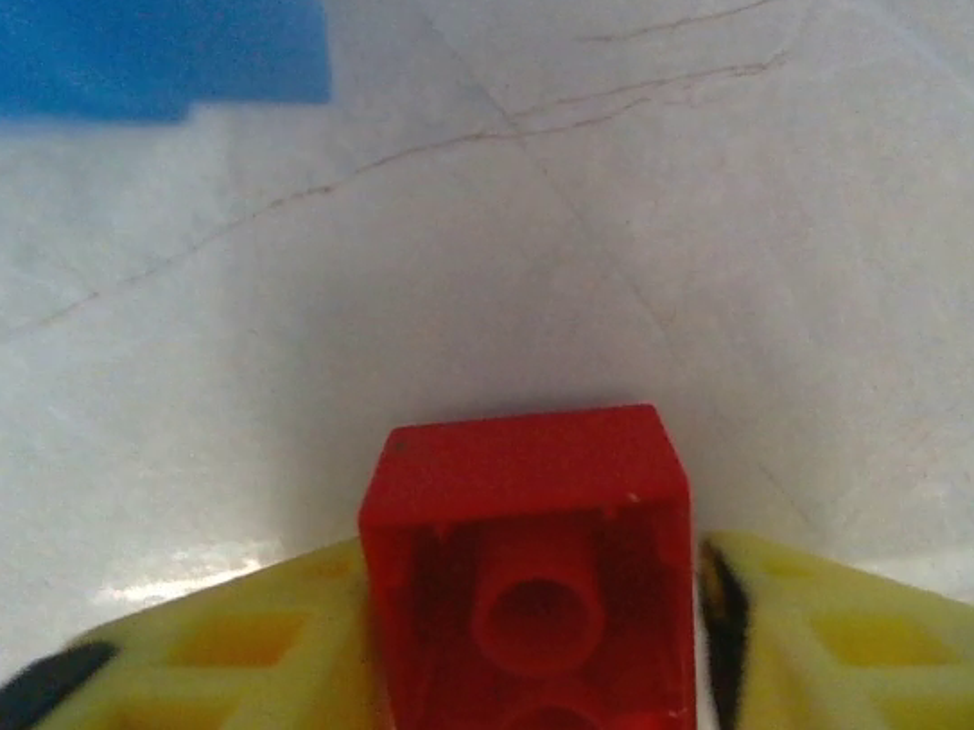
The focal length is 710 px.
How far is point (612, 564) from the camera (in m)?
0.072
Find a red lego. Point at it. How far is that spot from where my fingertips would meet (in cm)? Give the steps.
Where the fingertips would meet: at (557, 567), depth ≈ 9.3 cm
Red lego: at (528, 537), depth ≈ 6.9 cm
Forward = object depth - fingertip depth = 6.9 - 9.3 = -2.4 cm
Right of the fingertips ≈ -0.3 cm
Down from the fingertips ≈ -1.2 cm
Total distance = √(forward² + right² + down²) = √((-2.4)² + (-0.3)² + (-1.2)²) = 2.7 cm
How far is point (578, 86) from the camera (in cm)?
7.9
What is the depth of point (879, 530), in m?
0.096
